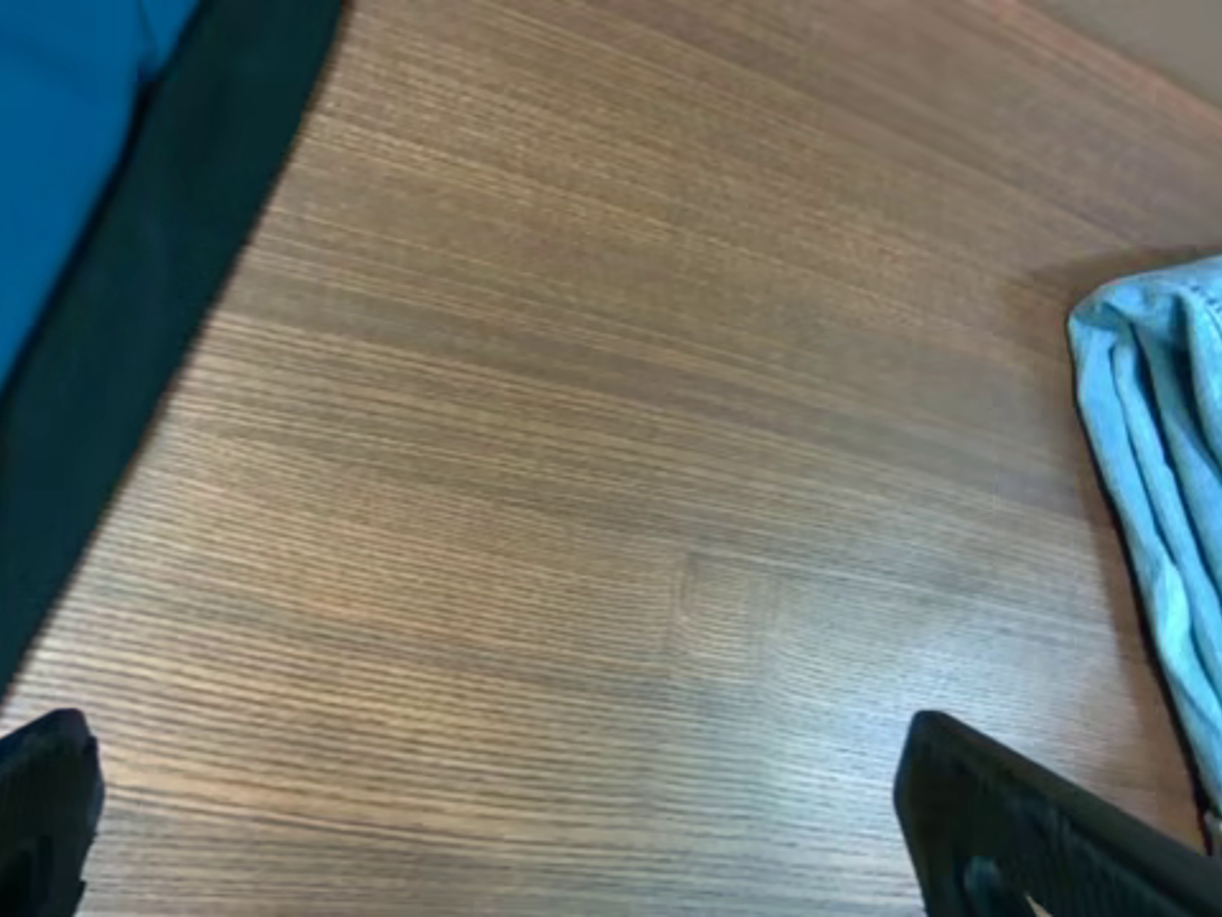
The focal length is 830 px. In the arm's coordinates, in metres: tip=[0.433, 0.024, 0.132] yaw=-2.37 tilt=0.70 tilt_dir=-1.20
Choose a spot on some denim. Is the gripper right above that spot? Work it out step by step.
Denim: at (1197, 332)
Where the gripper would land: (337, 667)
Error right in the picture ≈ 0.309 m
Error up in the picture ≈ 0.122 m
Picture right, in the arm's axes = (cos(yaw), sin(yaw)) = (cos(-2.37), sin(-2.37)) = (-0.717, -0.697)
Picture up, in the arm's axes = (-sin(yaw), cos(yaw)) = (0.697, -0.717)
Move = error right * picture right + error up * picture up = 0.309 * (-0.717, -0.697) + 0.122 * (0.697, -0.717) = (-0.137, -0.303) m
New position = tip + move = (0.433, 0.024) + (-0.137, -0.303) = (0.296, -0.279) m
Length of the move = sqrt((-0.137)^2 + (-0.303)^2) = 0.333 m
Lined up (within 0.02 m)? 0.333 >= 0.02, so no
